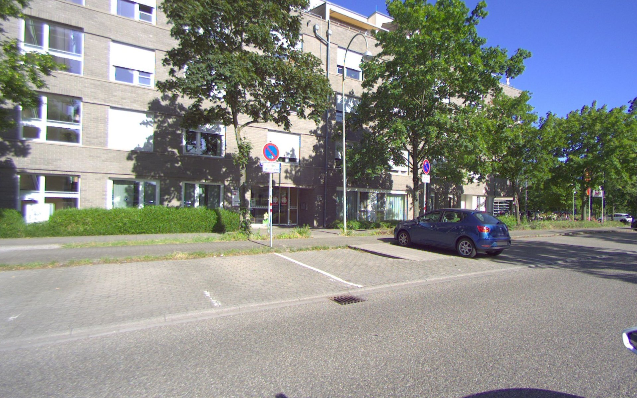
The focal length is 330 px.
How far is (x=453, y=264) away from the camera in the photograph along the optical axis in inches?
324

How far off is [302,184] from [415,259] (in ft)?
38.1

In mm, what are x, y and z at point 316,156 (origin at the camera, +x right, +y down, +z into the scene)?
(-286, -2620, 19888)

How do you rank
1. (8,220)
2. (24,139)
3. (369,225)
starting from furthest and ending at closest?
1. (369,225)
2. (24,139)
3. (8,220)

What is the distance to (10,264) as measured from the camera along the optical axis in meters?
6.82

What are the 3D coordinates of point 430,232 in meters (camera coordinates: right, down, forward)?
(3.61, 1.00, 10.75)

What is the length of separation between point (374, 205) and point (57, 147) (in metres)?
17.3

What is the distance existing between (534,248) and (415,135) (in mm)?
6802

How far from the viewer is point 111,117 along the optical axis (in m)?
14.6

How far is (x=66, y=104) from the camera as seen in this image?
649 inches

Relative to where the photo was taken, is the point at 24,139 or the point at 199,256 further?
the point at 24,139

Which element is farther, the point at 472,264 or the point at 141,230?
the point at 141,230

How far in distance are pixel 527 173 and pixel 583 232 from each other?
14.9 feet

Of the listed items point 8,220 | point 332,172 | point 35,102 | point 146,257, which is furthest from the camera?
point 332,172

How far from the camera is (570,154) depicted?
2347 centimetres

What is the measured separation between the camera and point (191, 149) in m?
19.7

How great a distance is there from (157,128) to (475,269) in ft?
47.7

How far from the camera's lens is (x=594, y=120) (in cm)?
2418

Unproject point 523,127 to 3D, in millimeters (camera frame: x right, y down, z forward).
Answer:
(12320, -4346, 19913)

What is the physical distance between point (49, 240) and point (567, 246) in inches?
706

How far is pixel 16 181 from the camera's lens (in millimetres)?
13085

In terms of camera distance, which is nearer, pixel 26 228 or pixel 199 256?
pixel 199 256

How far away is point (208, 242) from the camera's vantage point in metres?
10.2
